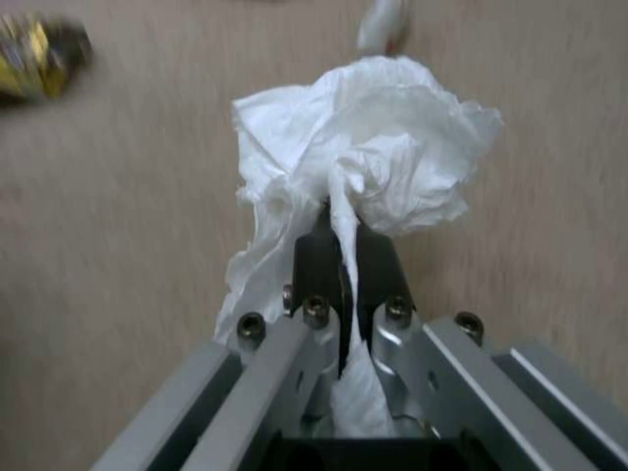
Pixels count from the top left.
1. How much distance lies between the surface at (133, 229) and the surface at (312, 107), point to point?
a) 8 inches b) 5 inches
b
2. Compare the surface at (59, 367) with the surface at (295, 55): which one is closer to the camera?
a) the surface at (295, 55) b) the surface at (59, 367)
b
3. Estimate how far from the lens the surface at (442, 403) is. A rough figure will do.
3 inches
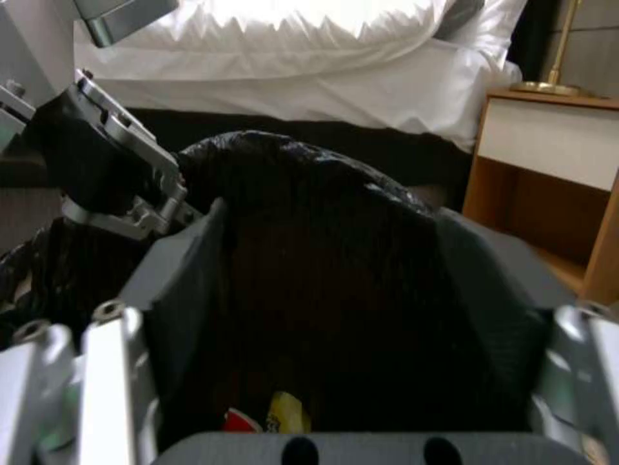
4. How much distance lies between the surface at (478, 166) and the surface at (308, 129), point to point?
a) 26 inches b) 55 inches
a
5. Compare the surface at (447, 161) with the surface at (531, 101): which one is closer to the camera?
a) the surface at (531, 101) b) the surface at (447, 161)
a
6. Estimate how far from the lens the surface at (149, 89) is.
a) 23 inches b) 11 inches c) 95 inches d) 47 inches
a
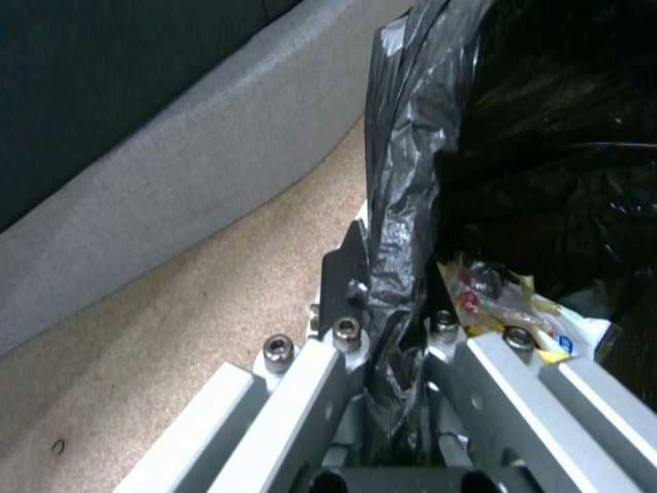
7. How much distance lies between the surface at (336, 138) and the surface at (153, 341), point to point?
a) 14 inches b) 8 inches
a
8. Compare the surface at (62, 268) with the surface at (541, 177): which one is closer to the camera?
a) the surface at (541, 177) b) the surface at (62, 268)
a
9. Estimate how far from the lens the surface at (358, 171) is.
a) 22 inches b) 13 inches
a
